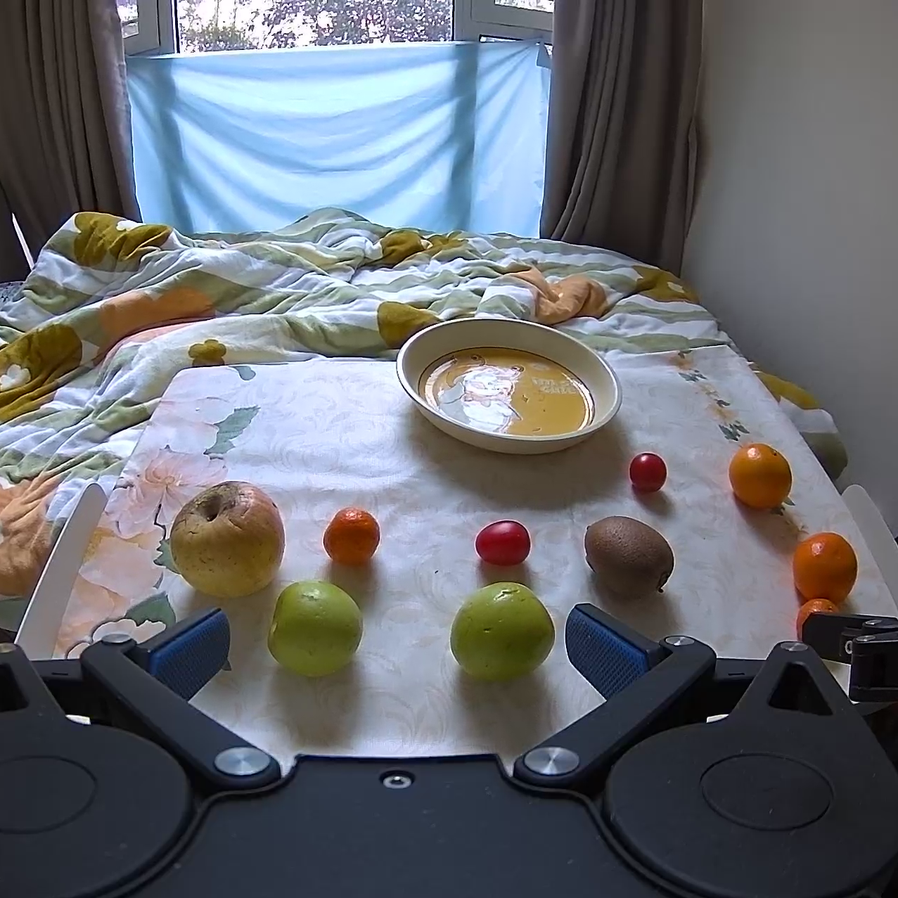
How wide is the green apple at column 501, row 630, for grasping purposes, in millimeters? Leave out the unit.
54
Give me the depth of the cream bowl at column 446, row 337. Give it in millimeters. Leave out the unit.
495
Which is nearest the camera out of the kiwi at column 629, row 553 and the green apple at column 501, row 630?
green apple
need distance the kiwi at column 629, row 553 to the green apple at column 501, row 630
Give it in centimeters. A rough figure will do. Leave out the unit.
10
